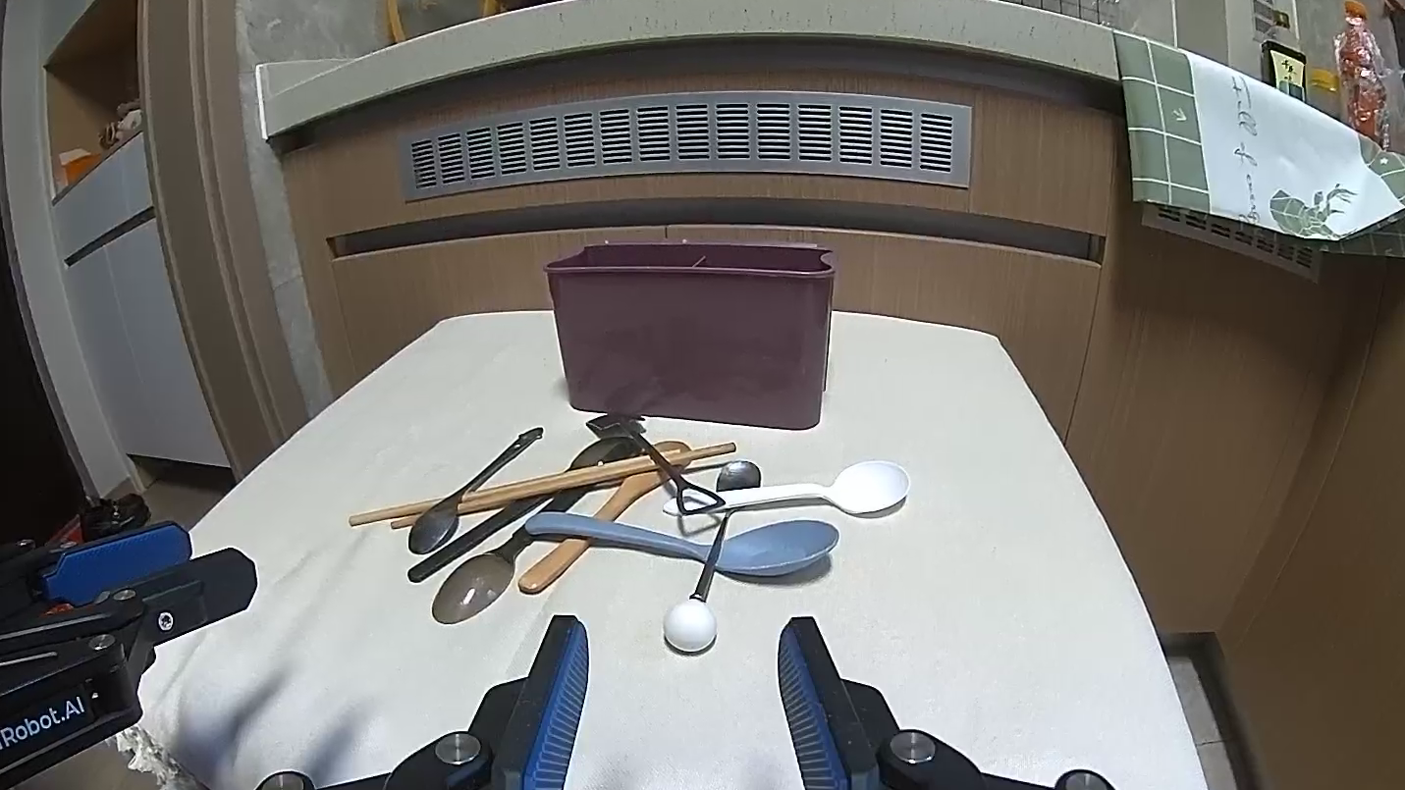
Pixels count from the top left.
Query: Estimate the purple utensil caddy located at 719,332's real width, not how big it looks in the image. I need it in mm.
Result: 178 millimetres
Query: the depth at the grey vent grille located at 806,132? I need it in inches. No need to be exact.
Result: 19 inches
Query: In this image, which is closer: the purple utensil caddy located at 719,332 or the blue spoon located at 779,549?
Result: the blue spoon
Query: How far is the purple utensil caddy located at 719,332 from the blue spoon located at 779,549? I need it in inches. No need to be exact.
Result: 6 inches
